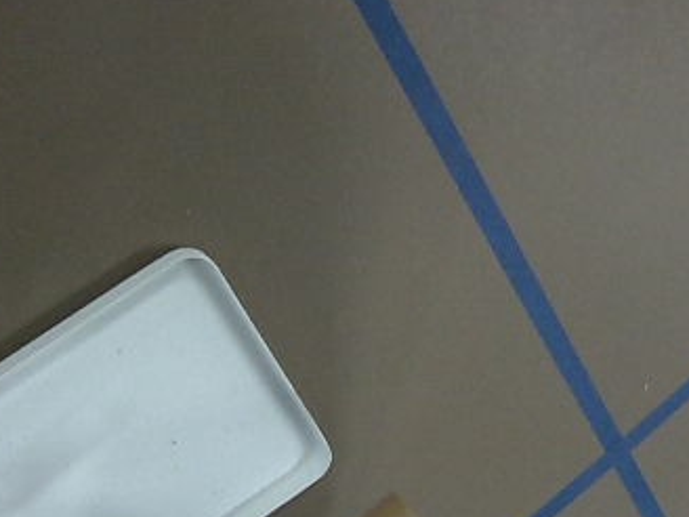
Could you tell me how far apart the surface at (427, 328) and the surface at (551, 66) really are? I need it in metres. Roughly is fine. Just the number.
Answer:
0.10
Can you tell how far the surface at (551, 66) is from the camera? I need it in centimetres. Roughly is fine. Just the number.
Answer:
35
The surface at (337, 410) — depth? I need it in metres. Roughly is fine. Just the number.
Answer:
0.36
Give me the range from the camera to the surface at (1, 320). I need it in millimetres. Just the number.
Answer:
305
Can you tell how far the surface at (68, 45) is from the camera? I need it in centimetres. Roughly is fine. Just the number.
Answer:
29
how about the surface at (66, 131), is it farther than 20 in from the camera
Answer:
No.
